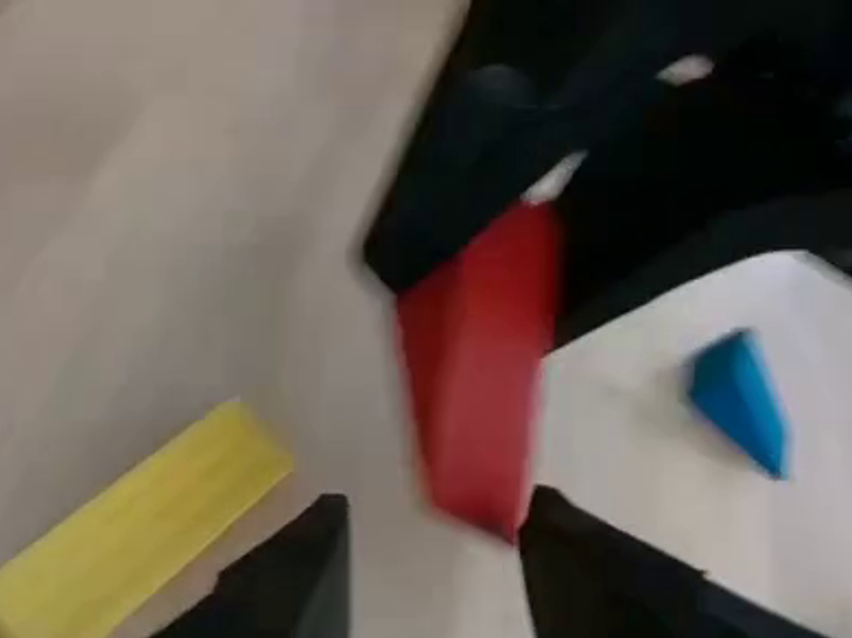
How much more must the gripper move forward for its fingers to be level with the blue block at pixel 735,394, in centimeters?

17 cm.

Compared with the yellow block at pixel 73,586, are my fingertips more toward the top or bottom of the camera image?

Top.

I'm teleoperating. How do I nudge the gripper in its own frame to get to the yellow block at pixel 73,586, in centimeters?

Left 7 cm, down 3 cm and forward 3 cm.

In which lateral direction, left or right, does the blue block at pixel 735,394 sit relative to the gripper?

Right.

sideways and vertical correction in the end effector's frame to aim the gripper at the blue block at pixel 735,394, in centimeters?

Right 13 cm and down 4 cm.

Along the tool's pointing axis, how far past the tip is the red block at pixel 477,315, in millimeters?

15 mm.

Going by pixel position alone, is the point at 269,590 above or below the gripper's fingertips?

Below.

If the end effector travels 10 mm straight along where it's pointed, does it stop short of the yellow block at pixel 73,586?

Yes.

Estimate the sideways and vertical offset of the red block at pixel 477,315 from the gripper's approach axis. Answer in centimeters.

Right 1 cm and up 3 cm.

